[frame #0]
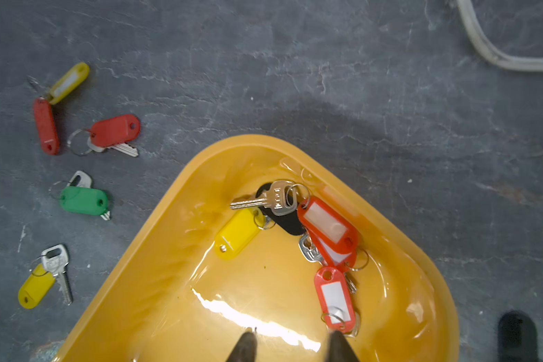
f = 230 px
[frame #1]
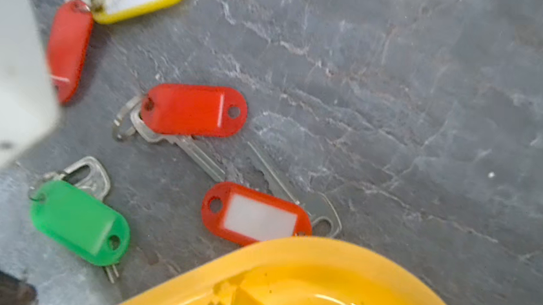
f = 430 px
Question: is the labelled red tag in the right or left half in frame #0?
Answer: left

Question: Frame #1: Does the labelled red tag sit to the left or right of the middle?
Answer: left

